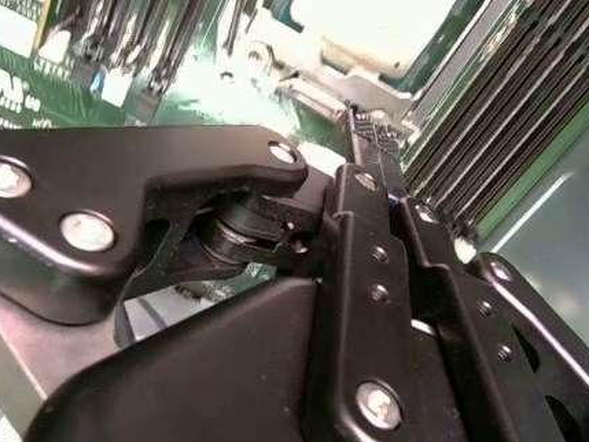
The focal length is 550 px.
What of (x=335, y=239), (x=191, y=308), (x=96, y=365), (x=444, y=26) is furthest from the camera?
(x=191, y=308)

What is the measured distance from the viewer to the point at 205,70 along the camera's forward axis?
187mm

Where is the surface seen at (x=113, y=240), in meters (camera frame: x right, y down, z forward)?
(-0.025, 0.003, 0.077)

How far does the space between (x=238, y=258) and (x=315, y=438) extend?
0.058 metres

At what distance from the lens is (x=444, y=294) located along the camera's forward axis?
0.104 metres

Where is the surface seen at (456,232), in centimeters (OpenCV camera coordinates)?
(6.2, 0.4, 20.5)

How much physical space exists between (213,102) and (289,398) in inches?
5.53

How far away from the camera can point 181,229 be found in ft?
0.352

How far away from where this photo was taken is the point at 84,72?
6.70 inches

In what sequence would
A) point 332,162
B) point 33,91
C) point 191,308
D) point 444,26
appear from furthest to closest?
point 191,308, point 33,91, point 444,26, point 332,162

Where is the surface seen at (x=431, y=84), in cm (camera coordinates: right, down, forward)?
(4.6, -4.6, 18.4)

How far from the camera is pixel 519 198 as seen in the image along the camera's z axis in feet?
0.677

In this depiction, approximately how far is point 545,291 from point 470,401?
11.2cm

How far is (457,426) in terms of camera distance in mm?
80

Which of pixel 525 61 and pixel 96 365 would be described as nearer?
pixel 96 365

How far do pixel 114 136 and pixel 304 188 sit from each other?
4.7 cm

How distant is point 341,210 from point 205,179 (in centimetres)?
2.9

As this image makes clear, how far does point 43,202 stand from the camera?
0.249ft

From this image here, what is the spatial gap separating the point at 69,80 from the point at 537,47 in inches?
6.14

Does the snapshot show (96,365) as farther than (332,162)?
No

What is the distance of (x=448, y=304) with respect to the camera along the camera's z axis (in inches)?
3.99

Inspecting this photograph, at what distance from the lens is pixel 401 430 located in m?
0.066

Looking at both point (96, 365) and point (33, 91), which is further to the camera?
point (33, 91)
